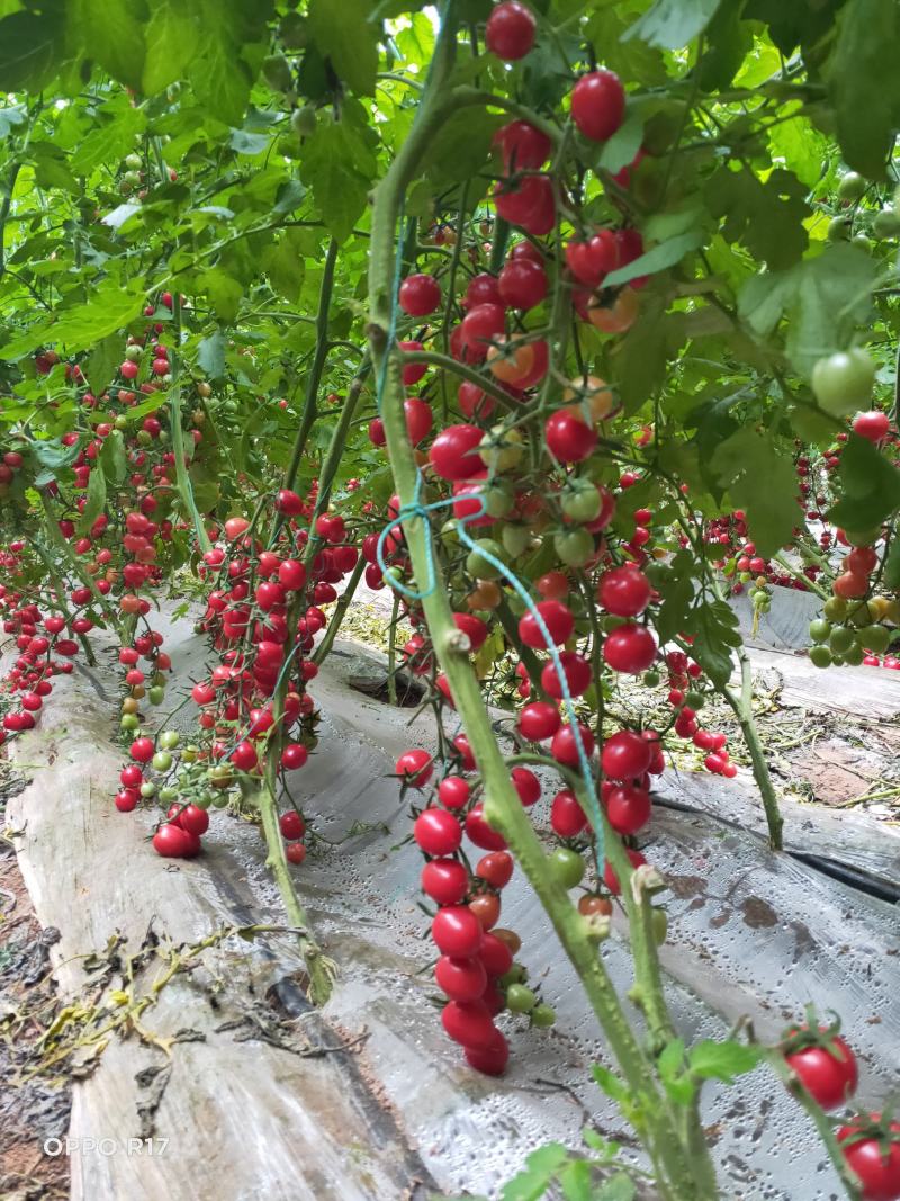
Input: What width must the gripper clear to close on the tomato leaf at (x=759, y=486)?
[A] 6 cm [B] 9 cm [C] 3 cm [D] 5 cm
Output: [D] 5 cm
Input: Tell which is farther away: the thick green stem at (x=461, y=664) or the tomato leaf at (x=759, y=486).
[A] the thick green stem [B] the tomato leaf
Output: [B] the tomato leaf
